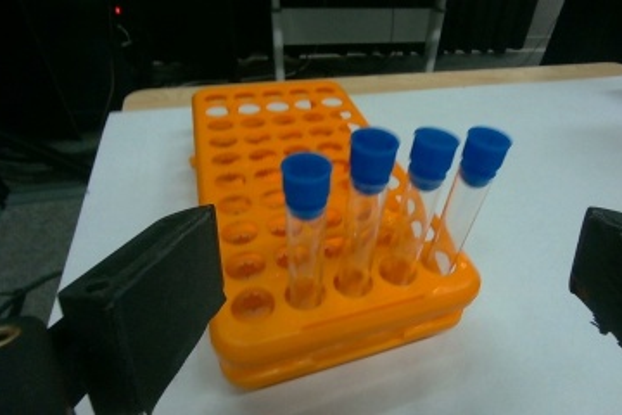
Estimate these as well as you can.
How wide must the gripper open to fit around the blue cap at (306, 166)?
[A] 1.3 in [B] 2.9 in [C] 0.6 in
C
